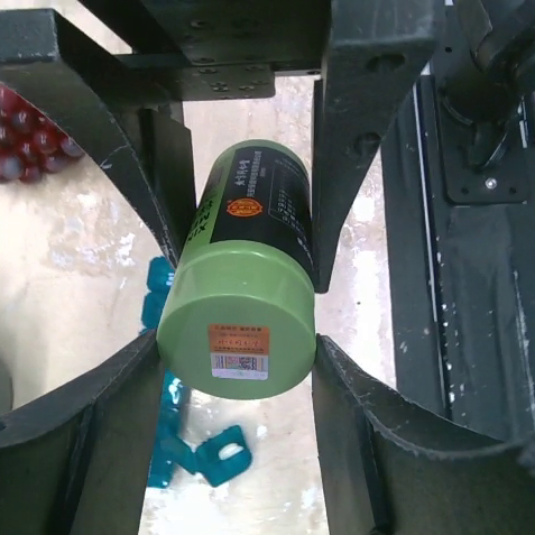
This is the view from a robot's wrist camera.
whats the distance to the green pill bottle near x=236, y=331 from the gripper fingers
=> ~2.2 cm
